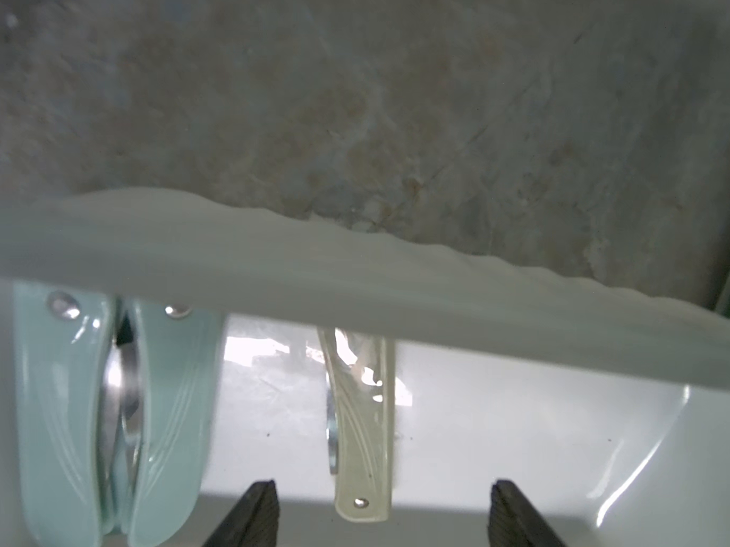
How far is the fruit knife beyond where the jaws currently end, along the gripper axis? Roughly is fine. 3 cm
